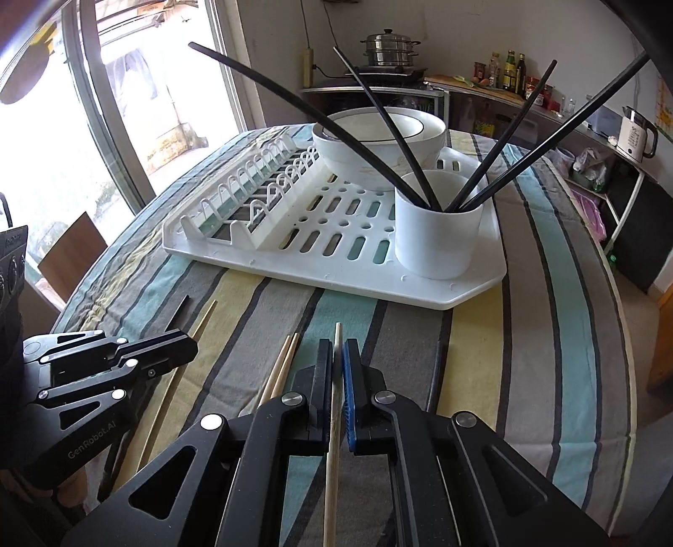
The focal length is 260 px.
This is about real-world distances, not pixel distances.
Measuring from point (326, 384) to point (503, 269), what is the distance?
0.167 meters

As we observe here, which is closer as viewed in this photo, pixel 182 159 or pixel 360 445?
pixel 360 445

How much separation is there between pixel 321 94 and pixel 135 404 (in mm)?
1522

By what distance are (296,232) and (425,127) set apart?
18.8cm

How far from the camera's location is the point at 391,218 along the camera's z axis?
0.250 meters

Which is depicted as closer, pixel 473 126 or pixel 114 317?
pixel 114 317

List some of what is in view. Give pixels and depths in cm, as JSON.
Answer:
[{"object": "white cup", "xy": [438, 234], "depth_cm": 15.8}]

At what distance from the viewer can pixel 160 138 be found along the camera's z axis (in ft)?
8.202

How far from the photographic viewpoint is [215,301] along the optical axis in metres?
0.216

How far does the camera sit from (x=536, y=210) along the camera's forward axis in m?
0.246

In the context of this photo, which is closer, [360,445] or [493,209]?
[360,445]

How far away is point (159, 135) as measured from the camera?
7.739 ft

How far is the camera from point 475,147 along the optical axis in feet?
1.196

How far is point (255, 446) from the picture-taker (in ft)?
0.180

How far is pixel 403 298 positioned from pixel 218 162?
0.476 meters

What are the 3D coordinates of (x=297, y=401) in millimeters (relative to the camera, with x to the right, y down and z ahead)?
(-12, 37, 75)

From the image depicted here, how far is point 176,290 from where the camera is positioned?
0.765 ft

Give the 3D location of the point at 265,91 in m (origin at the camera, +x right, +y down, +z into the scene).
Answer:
(-0.321, -0.887, 0.934)
